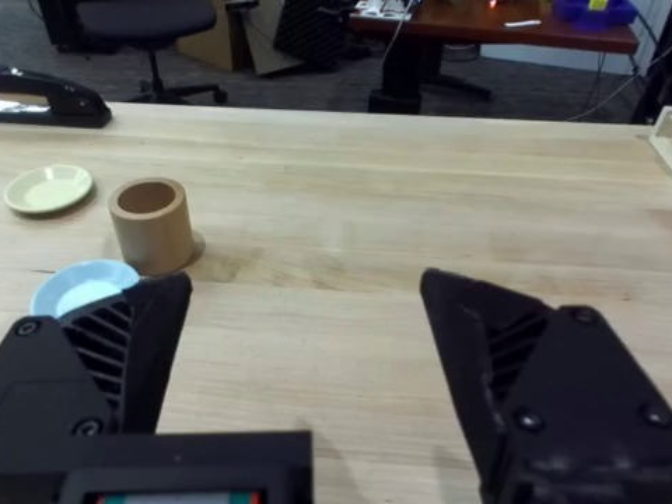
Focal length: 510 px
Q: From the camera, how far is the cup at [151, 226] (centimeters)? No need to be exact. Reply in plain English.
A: Relative to the camera, the cup at [151, 226] sits at a depth of 38 cm.
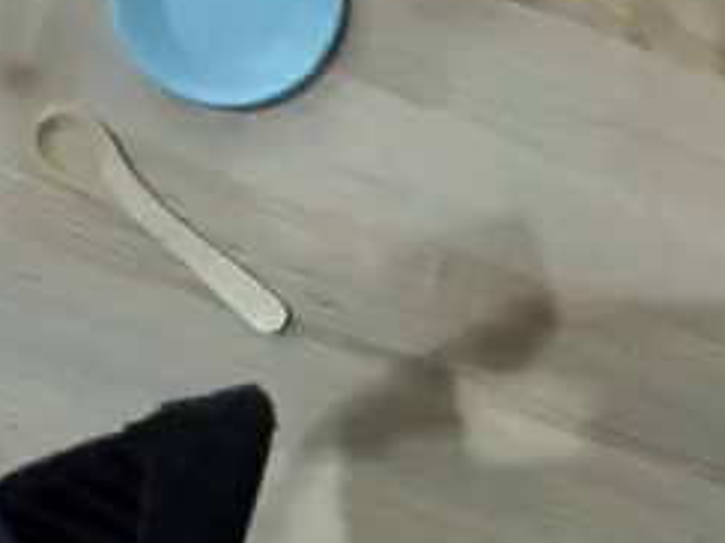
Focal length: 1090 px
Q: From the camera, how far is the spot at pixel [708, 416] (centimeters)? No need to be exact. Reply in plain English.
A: Relative to the camera, the spot at pixel [708, 416] sits at a depth of 37 cm.
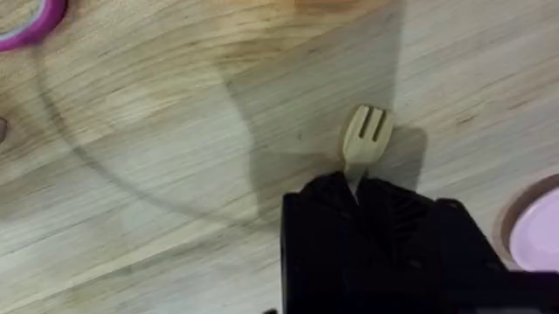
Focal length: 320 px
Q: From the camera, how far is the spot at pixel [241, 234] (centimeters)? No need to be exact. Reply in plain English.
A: Relative to the camera, the spot at pixel [241, 234] sits at a depth of 23 cm.
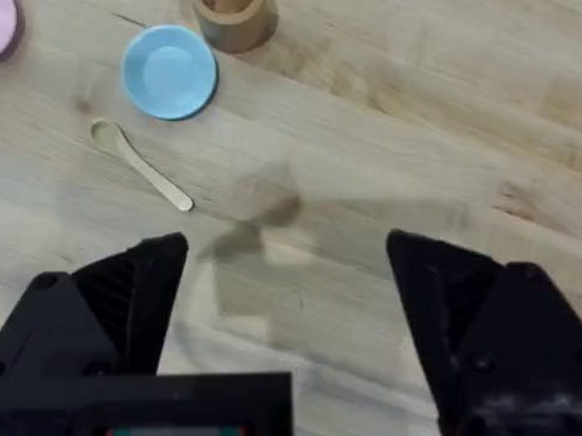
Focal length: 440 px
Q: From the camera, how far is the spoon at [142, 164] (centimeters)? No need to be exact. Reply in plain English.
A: Relative to the camera, the spoon at [142, 164] sits at a depth of 38 cm.
